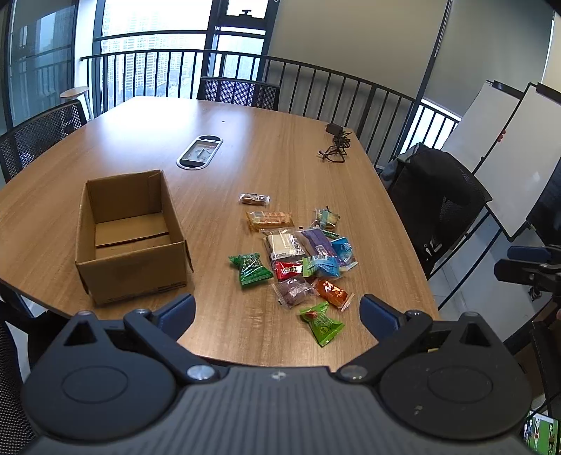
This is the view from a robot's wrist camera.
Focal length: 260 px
1. depth from camera for the orange-wrapped biscuit pack
Use centimeters.
52.4 cm.
2. Which is the far one, the open cardboard box or the light green packet at (321, 324)?
The open cardboard box.
3. Pick the nearer of the small brown bar and the dark green packet at (250, 270).
The dark green packet.
4. Would you mind estimating how wide the purple-brown packet at (295, 293) is? Use centimeters.
5.4 cm.
5. Out of the long wooden table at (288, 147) and the orange packet at (330, 289), which one is the farther away?
The long wooden table.
